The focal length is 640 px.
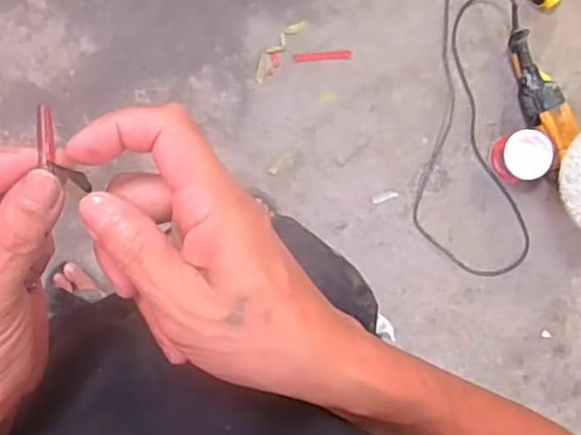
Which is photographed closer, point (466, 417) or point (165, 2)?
point (466, 417)

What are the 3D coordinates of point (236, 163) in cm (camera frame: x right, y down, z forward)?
(-11.4, -11.5, 135.5)

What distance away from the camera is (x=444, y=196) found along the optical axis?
1431mm

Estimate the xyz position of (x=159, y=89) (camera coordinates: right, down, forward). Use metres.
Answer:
(-0.271, -0.265, 1.313)

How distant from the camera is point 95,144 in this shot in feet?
0.838

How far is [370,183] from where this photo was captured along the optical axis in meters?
1.403

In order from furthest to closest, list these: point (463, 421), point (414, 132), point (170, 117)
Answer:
point (414, 132)
point (463, 421)
point (170, 117)

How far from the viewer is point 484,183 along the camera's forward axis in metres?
1.444

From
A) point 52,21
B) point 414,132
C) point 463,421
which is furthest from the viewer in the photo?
point 414,132

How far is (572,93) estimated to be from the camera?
1.471m

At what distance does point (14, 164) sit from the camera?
0.250m

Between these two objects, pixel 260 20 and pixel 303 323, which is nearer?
pixel 303 323

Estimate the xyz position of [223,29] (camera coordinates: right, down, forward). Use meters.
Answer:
(-0.139, -0.391, 1.322)

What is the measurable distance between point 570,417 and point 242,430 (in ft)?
4.737

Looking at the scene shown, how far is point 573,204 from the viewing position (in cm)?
133.3

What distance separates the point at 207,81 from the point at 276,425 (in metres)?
1.115

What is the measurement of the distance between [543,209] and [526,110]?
0.224 metres

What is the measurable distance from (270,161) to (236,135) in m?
0.093

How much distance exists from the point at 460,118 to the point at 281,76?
405mm

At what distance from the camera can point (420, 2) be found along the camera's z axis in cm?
138.6

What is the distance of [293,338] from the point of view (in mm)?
259

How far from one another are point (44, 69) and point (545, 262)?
1166 millimetres

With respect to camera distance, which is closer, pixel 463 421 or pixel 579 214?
pixel 463 421
